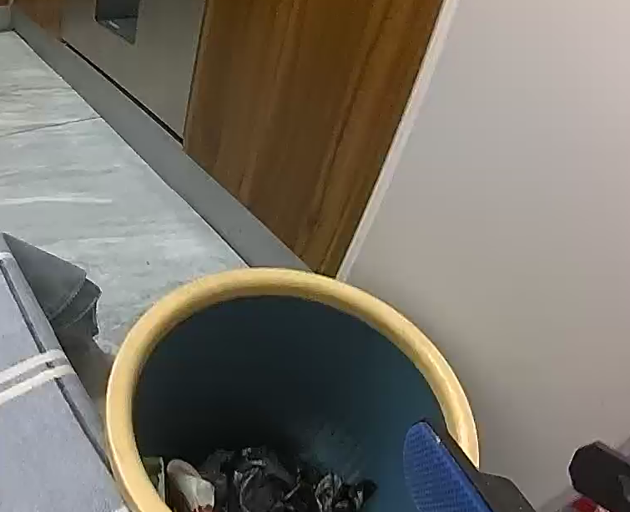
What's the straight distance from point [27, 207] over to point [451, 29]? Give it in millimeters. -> 728 mm
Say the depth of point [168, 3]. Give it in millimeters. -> 751 mm
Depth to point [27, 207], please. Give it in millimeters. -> 767 mm
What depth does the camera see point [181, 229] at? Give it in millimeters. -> 843 mm
